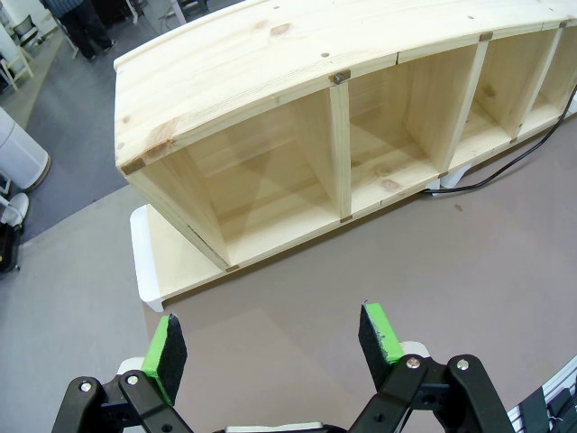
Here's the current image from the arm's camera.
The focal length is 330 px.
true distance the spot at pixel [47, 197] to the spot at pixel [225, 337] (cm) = 201.1
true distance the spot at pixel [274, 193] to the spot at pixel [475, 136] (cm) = 38.1
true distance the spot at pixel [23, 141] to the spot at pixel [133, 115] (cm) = 212.0
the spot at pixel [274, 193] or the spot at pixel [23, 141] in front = spot at pixel [274, 193]
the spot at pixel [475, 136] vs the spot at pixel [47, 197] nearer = spot at pixel [475, 136]
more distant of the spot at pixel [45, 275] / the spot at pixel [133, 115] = spot at pixel [45, 275]
